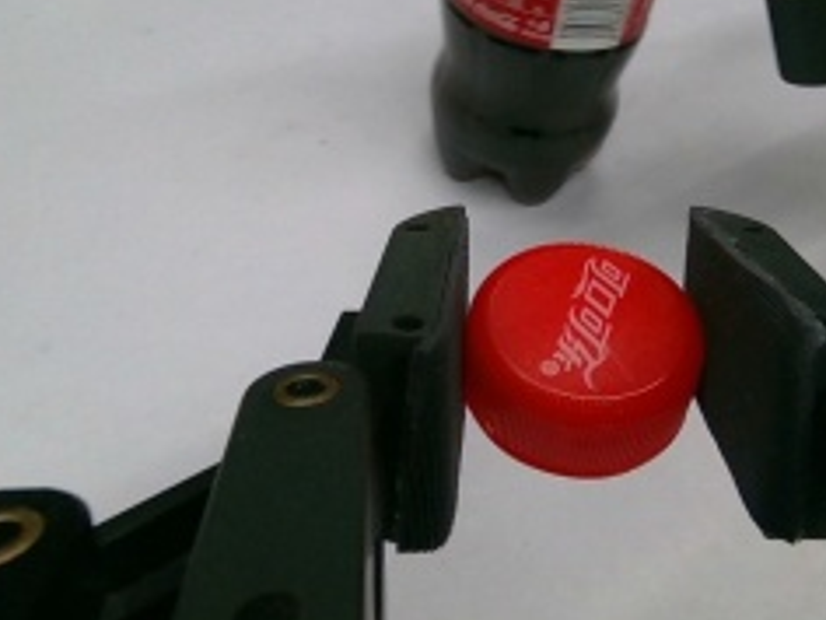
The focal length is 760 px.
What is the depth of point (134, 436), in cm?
18.4
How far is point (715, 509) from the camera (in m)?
0.200
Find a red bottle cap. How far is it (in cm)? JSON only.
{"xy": [582, 355], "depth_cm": 9.6}
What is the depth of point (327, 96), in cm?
27.4
